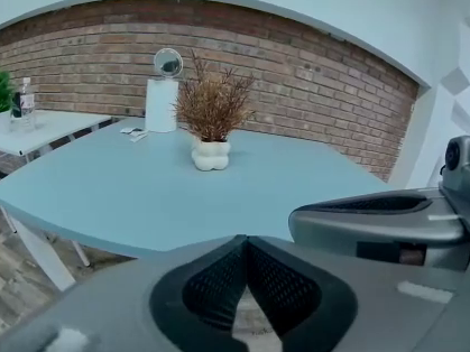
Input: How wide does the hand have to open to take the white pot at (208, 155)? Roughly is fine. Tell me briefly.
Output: The true width of the white pot at (208, 155) is 9 cm.
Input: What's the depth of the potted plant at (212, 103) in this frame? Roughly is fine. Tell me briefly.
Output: Along the camera's viewing axis, the potted plant at (212, 103) is 36 cm out.
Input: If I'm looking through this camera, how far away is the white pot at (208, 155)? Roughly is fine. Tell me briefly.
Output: In camera coordinates, the white pot at (208, 155) has a depth of 41 cm.
